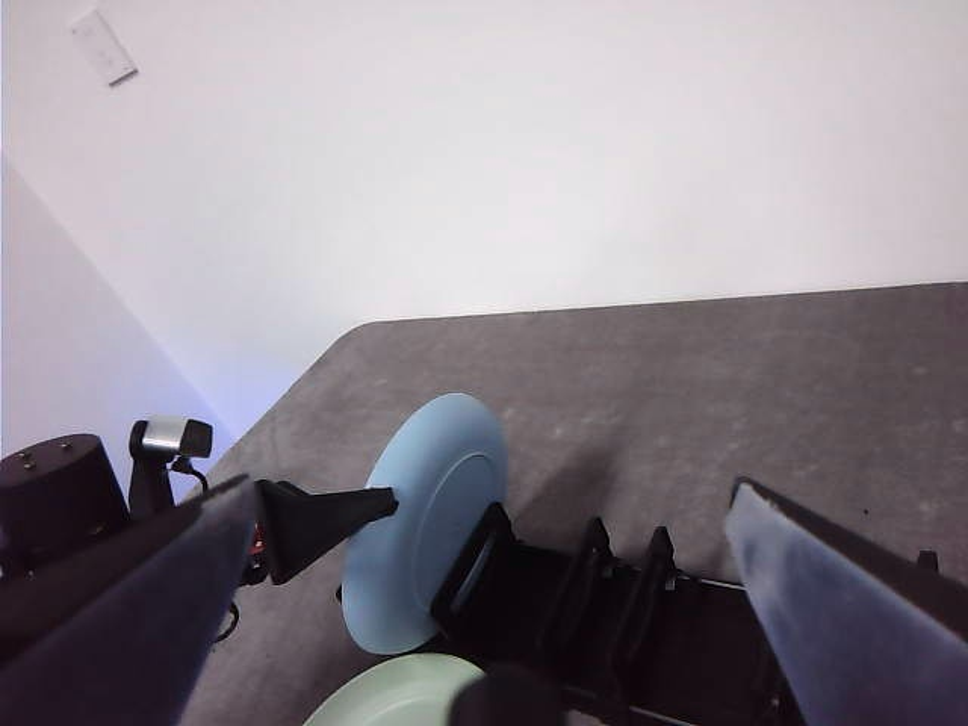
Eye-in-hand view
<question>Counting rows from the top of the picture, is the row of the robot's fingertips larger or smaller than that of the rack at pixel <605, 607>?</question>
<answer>Smaller</answer>
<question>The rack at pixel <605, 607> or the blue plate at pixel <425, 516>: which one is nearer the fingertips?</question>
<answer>The blue plate</answer>
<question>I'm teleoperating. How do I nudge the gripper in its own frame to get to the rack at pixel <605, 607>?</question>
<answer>Right: 8.2 cm, down: 28.0 cm, forward: 28.9 cm</answer>
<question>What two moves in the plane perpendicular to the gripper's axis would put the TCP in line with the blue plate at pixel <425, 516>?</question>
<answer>Left: 4.7 cm, down: 19.6 cm</answer>
